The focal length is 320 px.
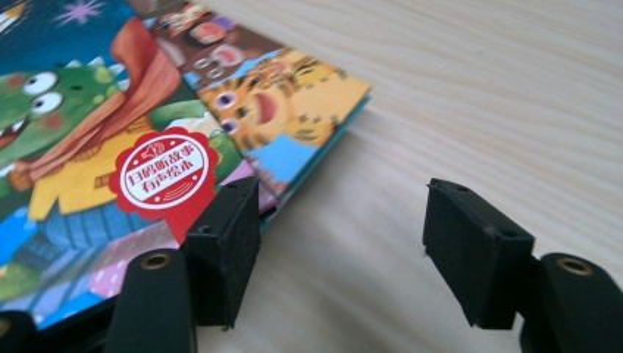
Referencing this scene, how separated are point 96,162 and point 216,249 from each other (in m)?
0.07

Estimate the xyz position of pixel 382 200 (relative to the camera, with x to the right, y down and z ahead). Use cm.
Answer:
(3.3, 1.1, 14.7)

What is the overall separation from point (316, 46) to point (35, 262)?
0.17m

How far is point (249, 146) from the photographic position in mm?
127

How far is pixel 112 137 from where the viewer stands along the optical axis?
0.358 ft

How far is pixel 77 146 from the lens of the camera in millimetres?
107

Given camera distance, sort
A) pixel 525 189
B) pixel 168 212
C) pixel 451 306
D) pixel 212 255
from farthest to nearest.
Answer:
pixel 525 189 → pixel 451 306 → pixel 168 212 → pixel 212 255

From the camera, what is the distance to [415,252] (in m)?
0.14

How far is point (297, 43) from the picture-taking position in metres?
0.20

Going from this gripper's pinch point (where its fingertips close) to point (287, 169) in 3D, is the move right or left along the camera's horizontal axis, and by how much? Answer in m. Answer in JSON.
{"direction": "left", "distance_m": 0.018}

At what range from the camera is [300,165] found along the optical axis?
123 millimetres

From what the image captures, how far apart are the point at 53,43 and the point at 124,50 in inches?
1.44

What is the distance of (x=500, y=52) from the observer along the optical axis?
0.19 meters

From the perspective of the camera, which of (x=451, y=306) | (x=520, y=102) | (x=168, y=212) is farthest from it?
(x=520, y=102)

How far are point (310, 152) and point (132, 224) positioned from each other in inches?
2.59

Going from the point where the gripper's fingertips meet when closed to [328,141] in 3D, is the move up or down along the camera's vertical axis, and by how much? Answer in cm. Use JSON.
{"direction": "up", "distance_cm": 2.1}

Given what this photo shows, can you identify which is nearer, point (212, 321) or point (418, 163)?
point (212, 321)

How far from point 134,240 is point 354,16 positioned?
0.20 m

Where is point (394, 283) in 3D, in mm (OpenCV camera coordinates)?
(34, 43, 129)

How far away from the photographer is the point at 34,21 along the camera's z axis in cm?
16.5

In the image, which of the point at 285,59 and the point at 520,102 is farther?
the point at 520,102

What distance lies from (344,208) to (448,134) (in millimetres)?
69

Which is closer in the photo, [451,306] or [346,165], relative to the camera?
[451,306]

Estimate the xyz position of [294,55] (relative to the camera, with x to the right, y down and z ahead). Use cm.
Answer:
(-0.8, -5.9, 15.4)

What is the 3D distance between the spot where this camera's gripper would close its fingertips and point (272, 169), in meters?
0.03

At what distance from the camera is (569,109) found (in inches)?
6.68

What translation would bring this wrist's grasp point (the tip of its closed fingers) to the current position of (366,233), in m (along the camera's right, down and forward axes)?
(0.015, 0.018, 0.027)
